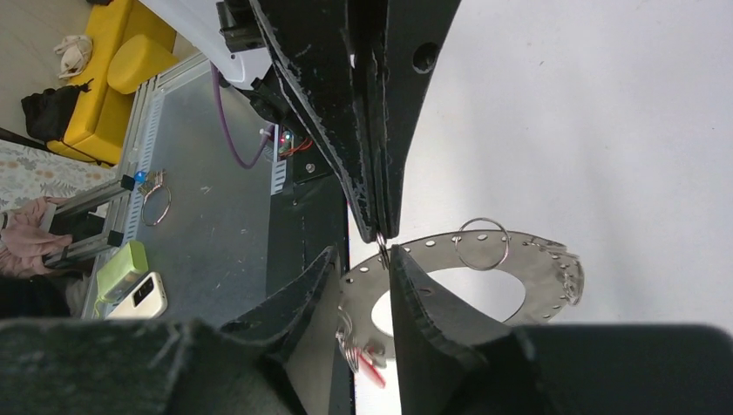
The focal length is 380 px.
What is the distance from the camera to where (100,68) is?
2114 mm

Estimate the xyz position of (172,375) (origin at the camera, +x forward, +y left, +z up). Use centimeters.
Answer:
(3.1, 1.6, -1.4)

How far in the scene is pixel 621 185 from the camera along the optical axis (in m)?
0.363

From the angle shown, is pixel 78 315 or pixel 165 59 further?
pixel 165 59

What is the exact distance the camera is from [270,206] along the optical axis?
574mm

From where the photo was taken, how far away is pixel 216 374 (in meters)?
0.039

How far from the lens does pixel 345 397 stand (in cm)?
41.5

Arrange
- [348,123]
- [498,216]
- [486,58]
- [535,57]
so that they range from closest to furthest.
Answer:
[348,123] → [498,216] → [535,57] → [486,58]

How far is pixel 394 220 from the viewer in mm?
149

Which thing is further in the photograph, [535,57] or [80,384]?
[535,57]

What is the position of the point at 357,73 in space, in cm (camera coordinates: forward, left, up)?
(10.9, 0.2, 3.9)

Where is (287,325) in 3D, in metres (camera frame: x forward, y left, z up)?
(0.074, 0.016, -0.023)

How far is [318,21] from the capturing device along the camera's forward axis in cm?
8.9

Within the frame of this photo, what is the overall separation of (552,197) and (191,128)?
677 mm

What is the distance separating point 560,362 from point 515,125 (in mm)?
447

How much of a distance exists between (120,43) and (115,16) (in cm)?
24.1

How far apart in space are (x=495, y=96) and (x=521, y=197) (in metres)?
0.139

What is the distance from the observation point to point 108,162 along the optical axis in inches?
86.87

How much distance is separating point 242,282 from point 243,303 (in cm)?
3.2

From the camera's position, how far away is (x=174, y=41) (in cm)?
241.5

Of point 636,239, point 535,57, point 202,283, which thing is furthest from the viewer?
point 202,283

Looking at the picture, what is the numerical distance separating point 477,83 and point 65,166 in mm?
2459

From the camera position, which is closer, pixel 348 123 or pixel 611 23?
pixel 348 123
